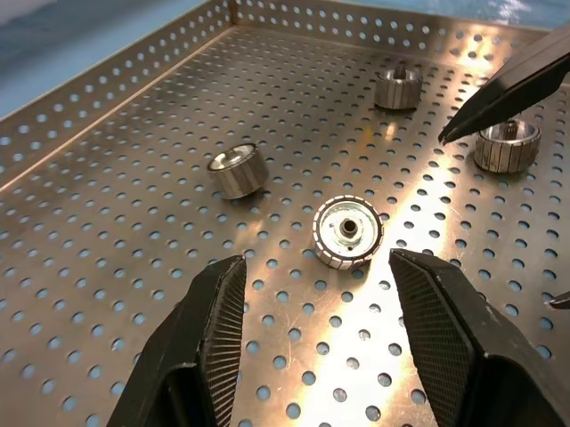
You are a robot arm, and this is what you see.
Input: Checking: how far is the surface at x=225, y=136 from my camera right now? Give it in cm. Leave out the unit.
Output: 28.3
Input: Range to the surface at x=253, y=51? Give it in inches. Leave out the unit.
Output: 14.9
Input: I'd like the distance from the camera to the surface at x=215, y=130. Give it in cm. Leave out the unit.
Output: 28.9
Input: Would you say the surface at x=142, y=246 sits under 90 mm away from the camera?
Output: No
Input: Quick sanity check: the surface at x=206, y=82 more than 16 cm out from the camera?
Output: Yes
